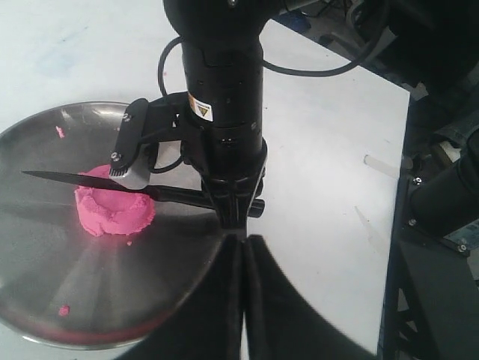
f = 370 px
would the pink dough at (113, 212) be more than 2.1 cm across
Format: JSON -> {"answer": true}
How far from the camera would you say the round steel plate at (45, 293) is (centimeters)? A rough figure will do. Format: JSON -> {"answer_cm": 31}
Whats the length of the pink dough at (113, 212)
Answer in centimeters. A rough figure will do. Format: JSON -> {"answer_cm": 7}
